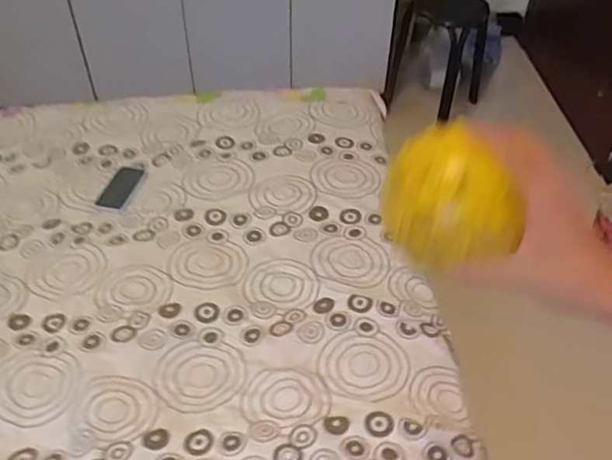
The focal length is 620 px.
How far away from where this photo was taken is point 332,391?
1.08 metres

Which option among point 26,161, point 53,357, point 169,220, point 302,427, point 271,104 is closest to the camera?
point 302,427

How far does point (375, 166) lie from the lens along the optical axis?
5.070 feet

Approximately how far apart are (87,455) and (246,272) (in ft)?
1.50

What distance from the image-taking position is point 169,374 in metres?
1.11

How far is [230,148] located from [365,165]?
0.35m

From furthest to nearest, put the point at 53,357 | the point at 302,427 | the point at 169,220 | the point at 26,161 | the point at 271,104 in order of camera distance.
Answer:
the point at 271,104
the point at 26,161
the point at 169,220
the point at 53,357
the point at 302,427

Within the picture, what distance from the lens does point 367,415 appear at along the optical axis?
1.04 meters

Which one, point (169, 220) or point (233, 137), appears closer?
point (169, 220)

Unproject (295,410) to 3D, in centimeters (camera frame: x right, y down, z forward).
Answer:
(-1.8, 30.9, 105.5)

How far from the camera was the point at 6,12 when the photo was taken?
210.5 centimetres

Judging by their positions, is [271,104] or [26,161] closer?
[26,161]

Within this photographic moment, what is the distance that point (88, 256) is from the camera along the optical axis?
1.30 metres

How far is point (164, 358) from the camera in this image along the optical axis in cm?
112.4

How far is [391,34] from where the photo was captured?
8.393 feet

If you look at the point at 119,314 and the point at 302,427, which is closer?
the point at 302,427

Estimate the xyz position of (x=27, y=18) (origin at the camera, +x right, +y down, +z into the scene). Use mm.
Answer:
(-962, -731, 2130)

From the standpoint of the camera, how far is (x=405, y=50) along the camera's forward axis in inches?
105.83

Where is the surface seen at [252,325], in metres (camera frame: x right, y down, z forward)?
(-0.104, 0.183, 1.188)

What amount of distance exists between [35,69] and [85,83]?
180mm

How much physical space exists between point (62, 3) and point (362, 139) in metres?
1.21

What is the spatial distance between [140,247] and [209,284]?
18.9 centimetres

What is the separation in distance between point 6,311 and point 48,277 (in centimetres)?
10.2
